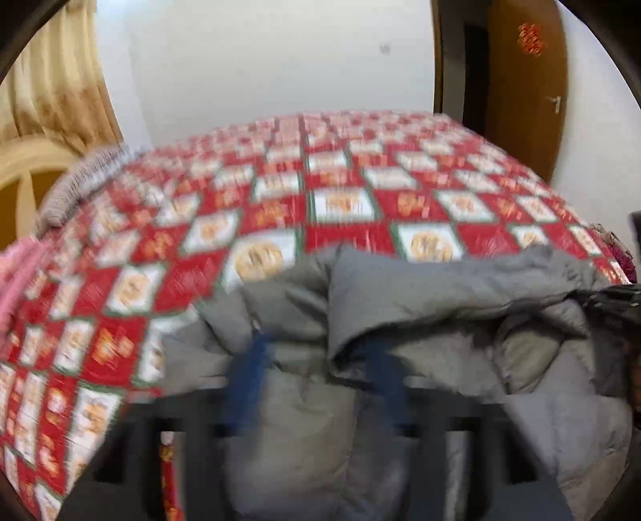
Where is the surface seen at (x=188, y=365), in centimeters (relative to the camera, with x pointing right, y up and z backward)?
(-7.3, -5.3, -12.3)

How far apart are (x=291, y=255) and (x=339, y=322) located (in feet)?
0.484

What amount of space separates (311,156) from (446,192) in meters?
0.289

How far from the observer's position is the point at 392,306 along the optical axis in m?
0.120

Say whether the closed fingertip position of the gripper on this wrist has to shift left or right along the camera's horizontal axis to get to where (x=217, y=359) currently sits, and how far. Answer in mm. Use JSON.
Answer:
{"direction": "left", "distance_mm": 54}

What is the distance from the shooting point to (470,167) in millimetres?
425

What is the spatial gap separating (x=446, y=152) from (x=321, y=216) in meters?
0.423

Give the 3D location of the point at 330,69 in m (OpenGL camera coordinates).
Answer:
(0.133, 1.538, -1.380)

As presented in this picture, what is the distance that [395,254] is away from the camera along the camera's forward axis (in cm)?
25.1

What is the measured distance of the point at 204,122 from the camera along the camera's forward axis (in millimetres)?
1591

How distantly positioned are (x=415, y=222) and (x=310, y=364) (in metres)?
0.227

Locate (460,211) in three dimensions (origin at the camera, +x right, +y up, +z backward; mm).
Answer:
(216, 91, -305)

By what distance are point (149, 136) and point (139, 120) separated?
0.685 ft

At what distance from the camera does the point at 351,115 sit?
843 millimetres

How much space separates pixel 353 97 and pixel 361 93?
0.254ft

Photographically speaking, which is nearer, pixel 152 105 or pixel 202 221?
pixel 202 221

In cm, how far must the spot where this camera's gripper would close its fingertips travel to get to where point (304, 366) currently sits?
3.1

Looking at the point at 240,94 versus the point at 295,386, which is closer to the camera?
the point at 295,386

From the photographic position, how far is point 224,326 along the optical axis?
0.169m

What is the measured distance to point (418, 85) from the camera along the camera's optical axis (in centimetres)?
143.7

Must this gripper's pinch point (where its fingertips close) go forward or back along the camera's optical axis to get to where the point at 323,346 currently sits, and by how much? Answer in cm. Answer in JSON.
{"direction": "forward", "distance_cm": 3.0}

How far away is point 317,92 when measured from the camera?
59.46 inches

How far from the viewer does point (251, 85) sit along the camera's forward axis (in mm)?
1428

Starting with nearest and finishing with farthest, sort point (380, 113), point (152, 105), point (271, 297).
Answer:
point (271, 297) < point (380, 113) < point (152, 105)

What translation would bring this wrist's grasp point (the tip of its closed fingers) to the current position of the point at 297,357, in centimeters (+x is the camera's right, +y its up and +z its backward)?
(-1.0, -2.0, -2.4)

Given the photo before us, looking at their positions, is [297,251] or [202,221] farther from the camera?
[202,221]

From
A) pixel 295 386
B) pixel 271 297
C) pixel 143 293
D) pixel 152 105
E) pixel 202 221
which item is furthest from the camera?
pixel 152 105
